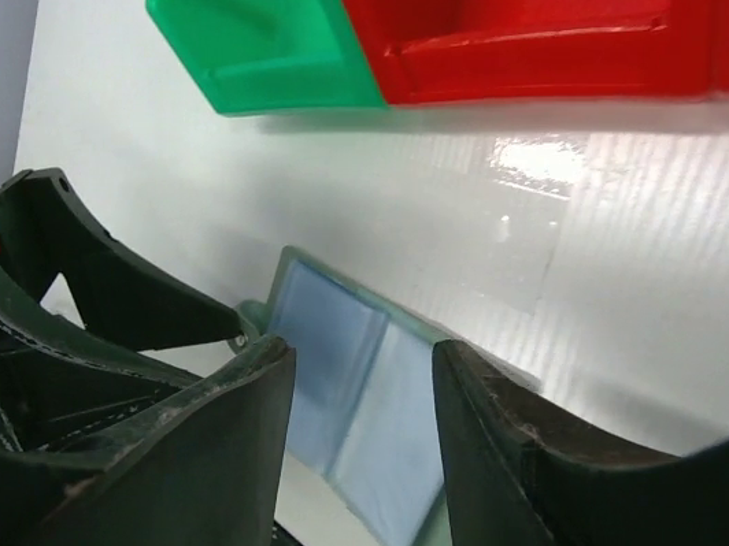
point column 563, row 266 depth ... 8.3 in
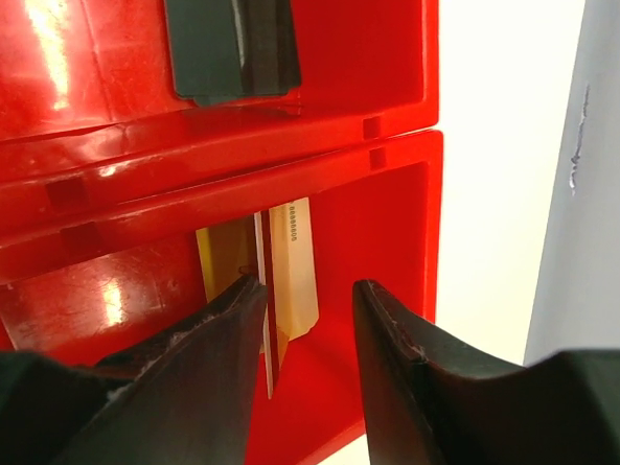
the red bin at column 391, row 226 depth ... 6.9 in
